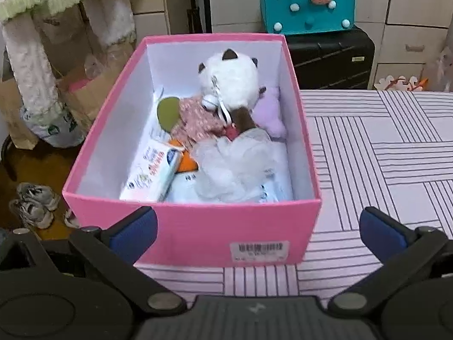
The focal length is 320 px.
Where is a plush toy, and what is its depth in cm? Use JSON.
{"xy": [229, 77], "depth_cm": 37.1}
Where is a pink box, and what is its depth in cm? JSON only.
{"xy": [194, 234], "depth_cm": 24.2}
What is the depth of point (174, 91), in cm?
47.9
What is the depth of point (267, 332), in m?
0.049
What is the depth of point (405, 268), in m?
0.068
